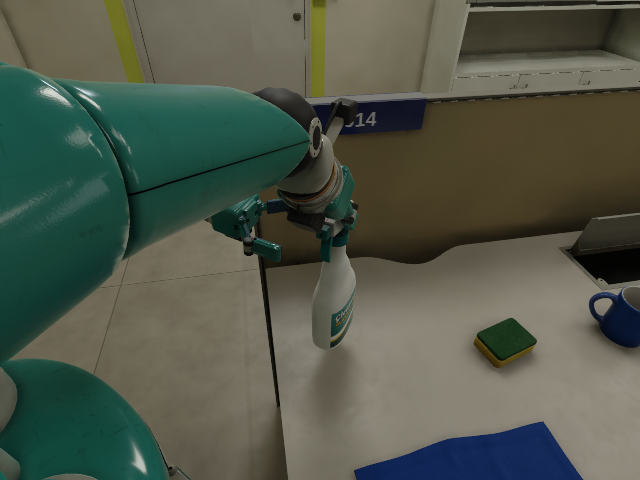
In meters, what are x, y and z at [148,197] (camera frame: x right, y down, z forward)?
(-0.062, -0.015, 0.136)

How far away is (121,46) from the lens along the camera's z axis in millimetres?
2181

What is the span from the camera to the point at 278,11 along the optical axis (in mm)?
2213

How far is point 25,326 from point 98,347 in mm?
1768

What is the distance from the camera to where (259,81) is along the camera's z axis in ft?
8.00

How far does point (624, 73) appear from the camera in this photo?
2.44 metres

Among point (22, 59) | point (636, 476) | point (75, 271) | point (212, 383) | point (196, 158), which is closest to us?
point (75, 271)

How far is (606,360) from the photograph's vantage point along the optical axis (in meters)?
0.71

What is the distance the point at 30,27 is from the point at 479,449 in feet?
9.05

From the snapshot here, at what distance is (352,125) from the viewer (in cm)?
74.4

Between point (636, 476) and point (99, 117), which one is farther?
point (636, 476)

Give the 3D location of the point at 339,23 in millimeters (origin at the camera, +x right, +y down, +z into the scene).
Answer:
(119, -1325, 2315)

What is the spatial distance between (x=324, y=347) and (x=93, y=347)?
4.538ft

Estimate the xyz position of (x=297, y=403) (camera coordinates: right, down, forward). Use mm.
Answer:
(-38, 278, 643)

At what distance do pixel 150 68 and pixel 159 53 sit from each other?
4.22 inches

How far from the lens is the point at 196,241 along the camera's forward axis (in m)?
2.14

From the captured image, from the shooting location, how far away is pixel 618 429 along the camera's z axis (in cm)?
61.4

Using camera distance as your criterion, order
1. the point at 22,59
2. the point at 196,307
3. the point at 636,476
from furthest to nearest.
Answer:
1. the point at 22,59
2. the point at 196,307
3. the point at 636,476

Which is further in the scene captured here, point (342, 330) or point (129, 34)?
point (129, 34)

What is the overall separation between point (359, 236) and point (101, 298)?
1.46 metres

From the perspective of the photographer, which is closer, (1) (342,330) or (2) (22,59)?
(1) (342,330)

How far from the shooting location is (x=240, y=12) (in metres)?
2.18

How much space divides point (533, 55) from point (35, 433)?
315.1 centimetres
